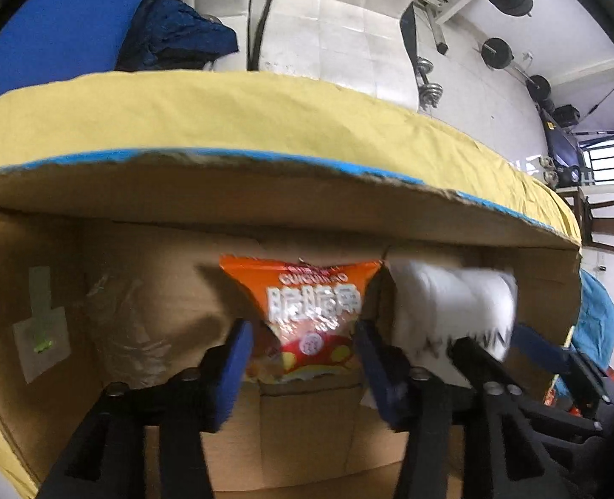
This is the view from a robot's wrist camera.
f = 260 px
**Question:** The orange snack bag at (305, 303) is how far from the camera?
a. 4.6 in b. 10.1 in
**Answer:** a.

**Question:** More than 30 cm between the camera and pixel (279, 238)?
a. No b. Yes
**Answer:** a.

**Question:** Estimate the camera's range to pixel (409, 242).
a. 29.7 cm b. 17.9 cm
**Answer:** b.

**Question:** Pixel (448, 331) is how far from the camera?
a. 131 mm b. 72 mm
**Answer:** a.

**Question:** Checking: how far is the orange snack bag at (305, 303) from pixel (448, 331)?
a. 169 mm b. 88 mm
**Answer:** b.

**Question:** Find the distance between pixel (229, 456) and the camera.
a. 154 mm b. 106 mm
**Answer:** a.

